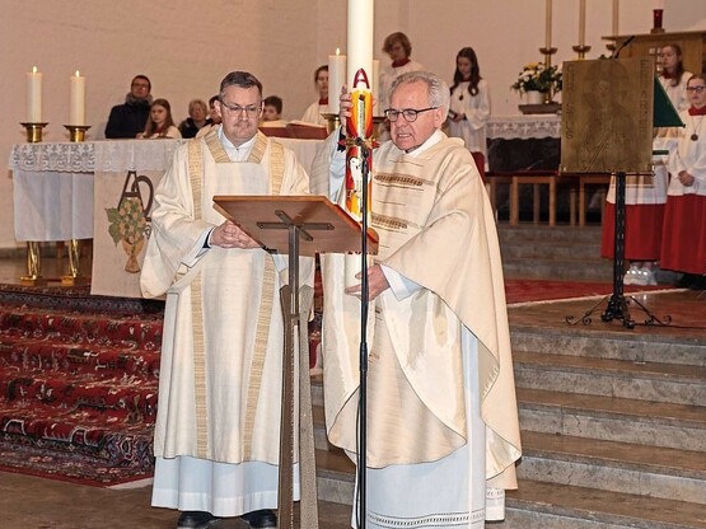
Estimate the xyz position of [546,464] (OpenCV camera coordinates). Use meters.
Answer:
(0.82, 0.84, 5.91)

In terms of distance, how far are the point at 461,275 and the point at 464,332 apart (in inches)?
11.8

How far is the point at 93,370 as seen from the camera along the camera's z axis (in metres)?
7.83

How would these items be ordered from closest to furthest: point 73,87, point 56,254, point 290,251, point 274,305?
point 290,251
point 274,305
point 73,87
point 56,254

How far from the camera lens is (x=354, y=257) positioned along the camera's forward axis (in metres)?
5.20

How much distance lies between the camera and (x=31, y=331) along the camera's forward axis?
28.4ft

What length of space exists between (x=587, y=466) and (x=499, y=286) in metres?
1.06

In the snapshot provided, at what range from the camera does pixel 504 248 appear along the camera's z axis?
1144 cm

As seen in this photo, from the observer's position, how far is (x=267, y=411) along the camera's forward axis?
561 cm

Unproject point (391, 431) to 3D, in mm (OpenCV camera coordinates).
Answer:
(139, 608, 5103)

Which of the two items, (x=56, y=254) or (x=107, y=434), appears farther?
(x=56, y=254)

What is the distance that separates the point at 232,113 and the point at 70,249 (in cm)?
476

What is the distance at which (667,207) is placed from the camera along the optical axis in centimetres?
1011

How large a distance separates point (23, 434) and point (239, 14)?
31.0ft

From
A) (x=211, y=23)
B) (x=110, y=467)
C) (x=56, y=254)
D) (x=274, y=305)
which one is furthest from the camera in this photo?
(x=211, y=23)

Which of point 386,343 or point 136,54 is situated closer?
point 386,343

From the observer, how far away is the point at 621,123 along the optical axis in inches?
291

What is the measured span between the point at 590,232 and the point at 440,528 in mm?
6869

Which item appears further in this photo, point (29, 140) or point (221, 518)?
point (29, 140)

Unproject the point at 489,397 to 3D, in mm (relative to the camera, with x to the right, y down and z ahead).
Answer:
(496, 484, 5113)

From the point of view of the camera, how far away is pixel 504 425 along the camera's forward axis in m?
5.12

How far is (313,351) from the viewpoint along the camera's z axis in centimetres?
739

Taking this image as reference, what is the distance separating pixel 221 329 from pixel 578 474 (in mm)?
1592
